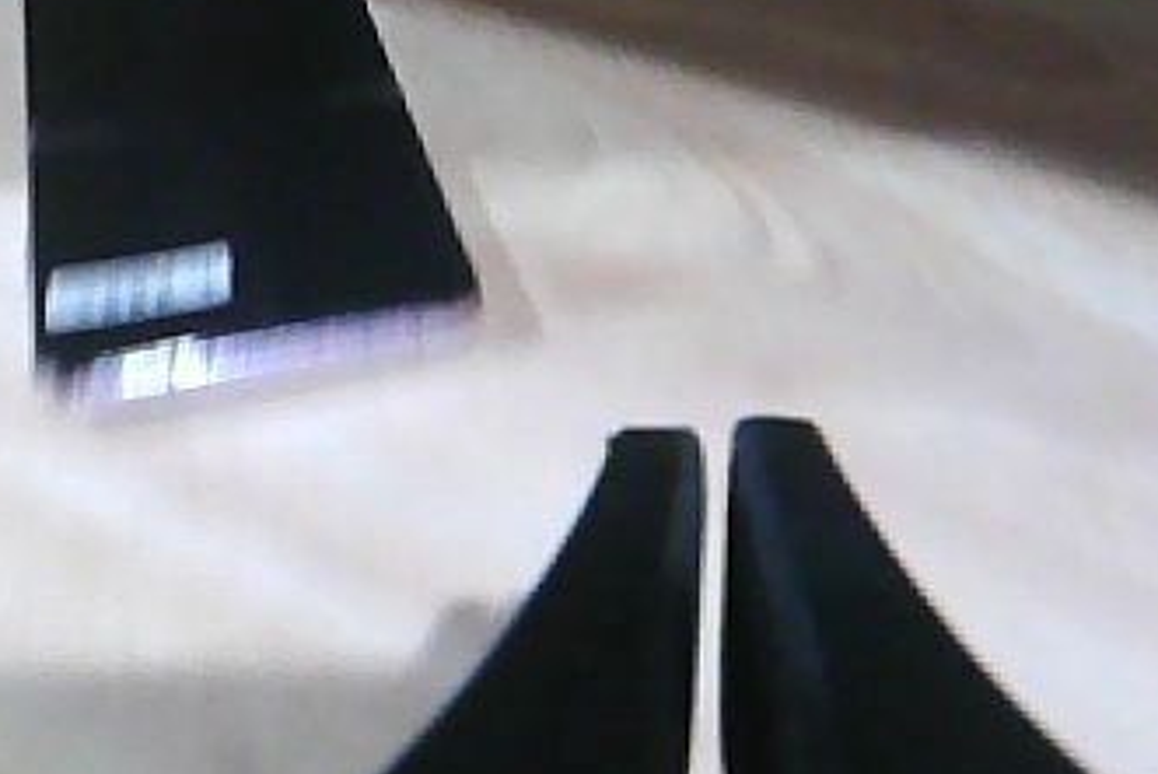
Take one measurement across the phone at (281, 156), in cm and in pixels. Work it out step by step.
Real size ≈ 7.9 cm
Opposite edges: (31, 190), (423, 137)
Size in pixels = sqrt((423 - 31)^2 + (190 - 137)^2) = 396 px
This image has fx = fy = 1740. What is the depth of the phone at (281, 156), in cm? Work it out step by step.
Depth = focal length * real size / size in pixels = 1740 * 7.9 / 396 = 34.7 cm
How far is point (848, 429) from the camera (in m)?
0.30
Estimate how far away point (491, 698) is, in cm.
8.3
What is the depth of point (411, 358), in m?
0.32
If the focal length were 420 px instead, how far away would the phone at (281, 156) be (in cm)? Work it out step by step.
Depth = focal length * real size / size in pixels = 420 * 7.9 / 396 = 8.4 cm
